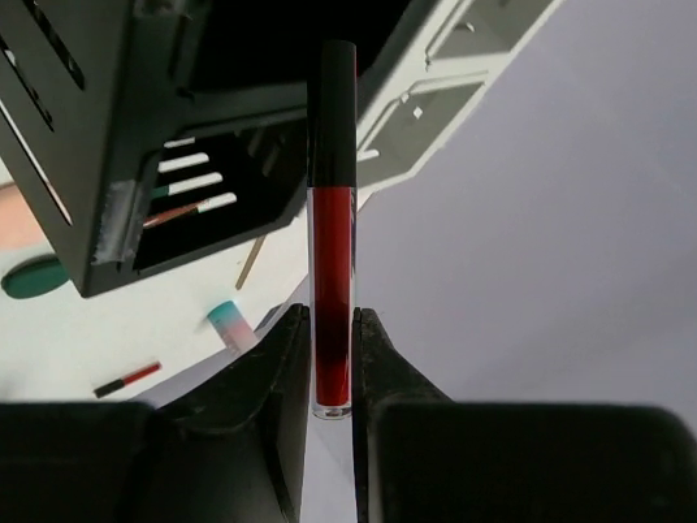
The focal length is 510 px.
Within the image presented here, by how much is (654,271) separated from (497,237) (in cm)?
18.0

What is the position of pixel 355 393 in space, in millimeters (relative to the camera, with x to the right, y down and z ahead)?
(1, 22, 85)

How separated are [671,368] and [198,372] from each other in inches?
31.72

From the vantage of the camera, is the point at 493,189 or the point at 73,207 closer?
the point at 73,207

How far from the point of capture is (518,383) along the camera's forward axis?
2.293 feet

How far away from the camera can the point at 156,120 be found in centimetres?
13.7

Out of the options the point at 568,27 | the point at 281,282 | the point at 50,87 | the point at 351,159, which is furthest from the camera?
the point at 281,282

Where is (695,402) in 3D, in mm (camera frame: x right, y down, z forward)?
(379, 154, 550)

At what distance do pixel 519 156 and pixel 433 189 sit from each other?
12.9 cm

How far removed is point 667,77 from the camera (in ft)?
1.541

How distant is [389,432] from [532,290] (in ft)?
2.105

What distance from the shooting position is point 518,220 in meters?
0.619

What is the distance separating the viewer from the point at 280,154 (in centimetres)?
23.3

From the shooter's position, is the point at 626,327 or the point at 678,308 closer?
the point at 678,308

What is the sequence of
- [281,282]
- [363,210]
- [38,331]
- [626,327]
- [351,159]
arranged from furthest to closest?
[281,282] → [363,210] → [626,327] → [38,331] → [351,159]

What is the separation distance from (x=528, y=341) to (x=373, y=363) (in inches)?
24.37

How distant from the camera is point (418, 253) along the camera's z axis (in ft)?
2.422

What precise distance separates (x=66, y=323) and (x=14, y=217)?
209 millimetres

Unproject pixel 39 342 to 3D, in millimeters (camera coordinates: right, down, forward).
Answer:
(-302, 80, 497)

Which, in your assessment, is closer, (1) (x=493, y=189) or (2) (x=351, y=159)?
(2) (x=351, y=159)

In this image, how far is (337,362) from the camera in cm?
13.4

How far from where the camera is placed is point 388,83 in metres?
0.203

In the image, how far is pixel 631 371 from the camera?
1.926 feet
